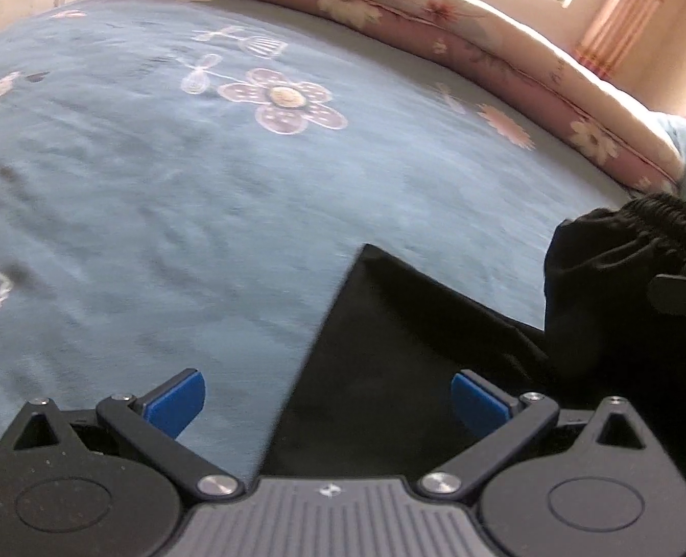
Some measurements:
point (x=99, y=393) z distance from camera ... 8 in
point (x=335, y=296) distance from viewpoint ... 12 in
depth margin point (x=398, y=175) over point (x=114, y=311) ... 8 in
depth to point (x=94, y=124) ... 13 in
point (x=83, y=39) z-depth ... 18 in
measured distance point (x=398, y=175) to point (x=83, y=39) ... 24 in
